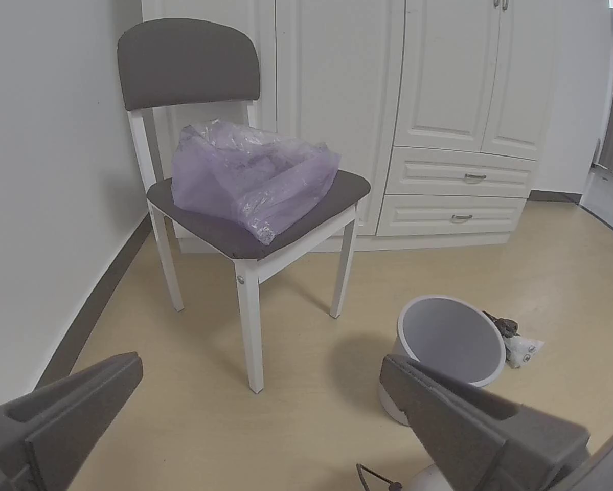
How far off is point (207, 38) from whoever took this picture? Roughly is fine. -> 49 cm
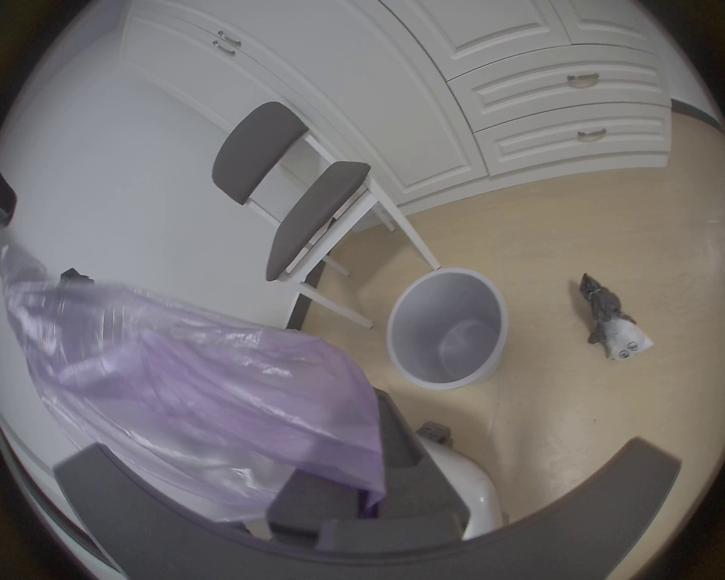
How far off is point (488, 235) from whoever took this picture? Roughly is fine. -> 59 cm
